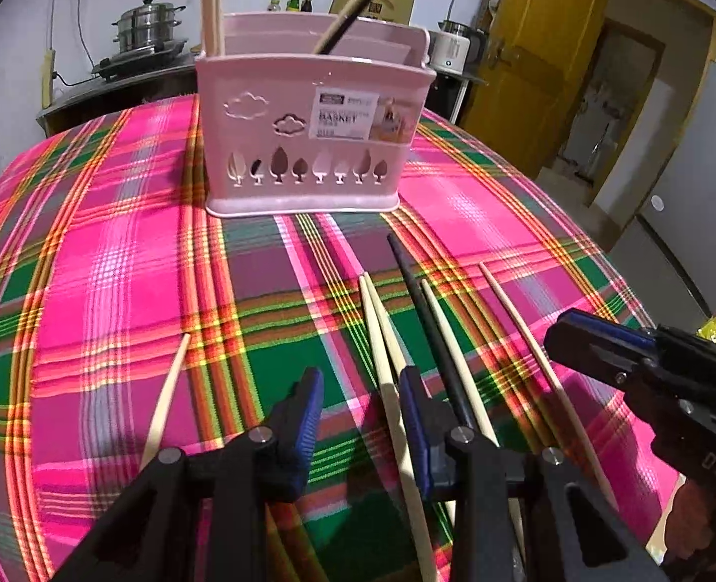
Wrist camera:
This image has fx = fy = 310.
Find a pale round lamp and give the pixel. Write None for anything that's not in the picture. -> None
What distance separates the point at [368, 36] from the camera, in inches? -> 7 in
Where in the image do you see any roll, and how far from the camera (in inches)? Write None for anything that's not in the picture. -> None
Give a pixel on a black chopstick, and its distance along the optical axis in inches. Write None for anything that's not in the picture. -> [428, 328], 6 in
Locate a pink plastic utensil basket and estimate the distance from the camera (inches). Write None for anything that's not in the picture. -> [309, 132], 7 in
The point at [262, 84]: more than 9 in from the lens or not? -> no
